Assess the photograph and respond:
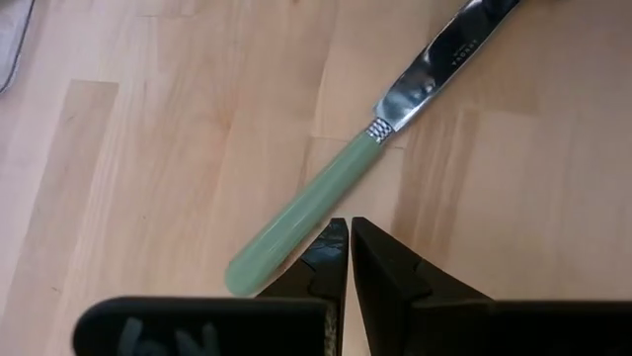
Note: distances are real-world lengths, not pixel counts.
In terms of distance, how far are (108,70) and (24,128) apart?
0.087 m

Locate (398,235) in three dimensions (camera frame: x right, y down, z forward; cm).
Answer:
(3.4, 2.4, 13.7)

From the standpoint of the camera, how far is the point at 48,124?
0.229m

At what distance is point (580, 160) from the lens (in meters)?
0.119

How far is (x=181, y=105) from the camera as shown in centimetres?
19.0

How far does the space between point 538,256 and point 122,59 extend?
25.9cm

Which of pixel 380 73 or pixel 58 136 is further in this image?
pixel 58 136

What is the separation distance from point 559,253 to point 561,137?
0.044 m

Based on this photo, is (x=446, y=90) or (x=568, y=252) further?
(x=446, y=90)

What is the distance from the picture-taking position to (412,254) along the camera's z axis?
0.252 ft

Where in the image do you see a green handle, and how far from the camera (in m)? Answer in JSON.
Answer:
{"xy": [296, 213], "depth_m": 0.151}

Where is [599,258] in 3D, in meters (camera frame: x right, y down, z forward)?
(0.100, 0.028, 0.112)

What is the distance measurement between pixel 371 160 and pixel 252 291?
8.4 centimetres

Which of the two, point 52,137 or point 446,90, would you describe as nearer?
point 446,90

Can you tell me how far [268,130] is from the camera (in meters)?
0.167

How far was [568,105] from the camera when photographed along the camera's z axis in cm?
12.4

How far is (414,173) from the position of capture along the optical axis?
5.48 inches

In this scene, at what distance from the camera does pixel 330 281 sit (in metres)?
0.064
